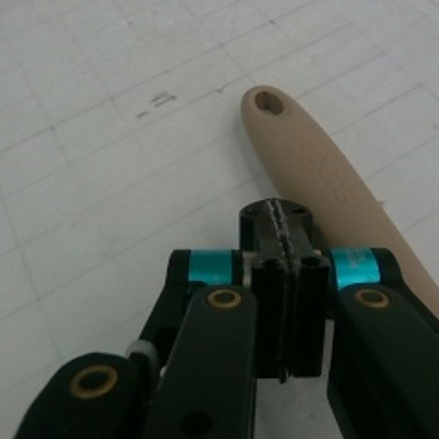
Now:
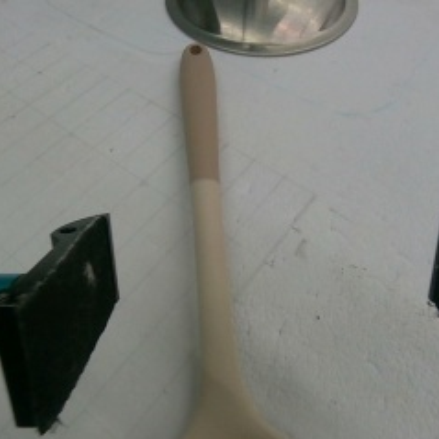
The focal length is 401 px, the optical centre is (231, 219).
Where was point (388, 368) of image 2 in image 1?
out of view
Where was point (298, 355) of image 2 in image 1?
out of view
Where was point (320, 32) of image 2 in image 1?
out of view
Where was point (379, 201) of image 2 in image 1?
out of view
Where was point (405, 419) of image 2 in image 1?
out of view
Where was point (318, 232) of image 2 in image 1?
out of view
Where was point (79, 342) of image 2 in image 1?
on the gripper
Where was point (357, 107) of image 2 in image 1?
out of view
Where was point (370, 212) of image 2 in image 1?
out of view
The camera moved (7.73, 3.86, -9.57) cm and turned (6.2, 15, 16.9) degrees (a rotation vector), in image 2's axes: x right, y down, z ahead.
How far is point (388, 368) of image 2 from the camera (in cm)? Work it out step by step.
In image 1: out of view, so can't triangulate
Estimated depth: about 16.0 cm
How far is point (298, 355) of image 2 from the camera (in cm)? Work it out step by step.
In image 1: out of view, so can't triangulate
Estimated depth: about 16.2 cm
